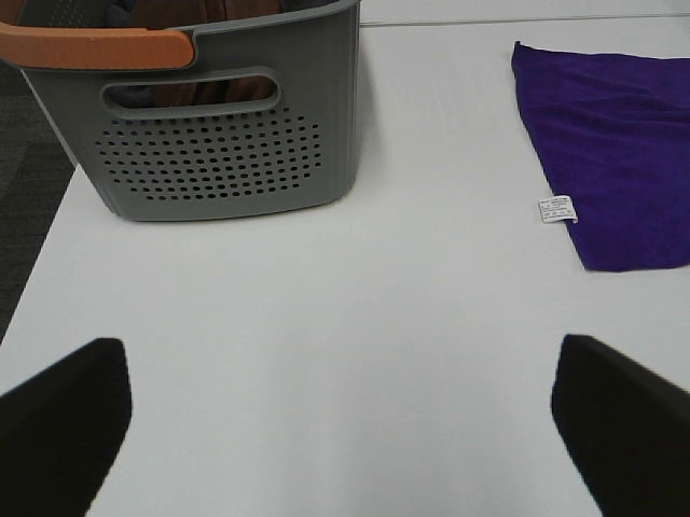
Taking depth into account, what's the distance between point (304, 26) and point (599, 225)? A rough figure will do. Roughly 31 centimeters.
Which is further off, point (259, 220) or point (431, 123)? Point (431, 123).
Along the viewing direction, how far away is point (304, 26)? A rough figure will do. Roughly 34 centimeters.
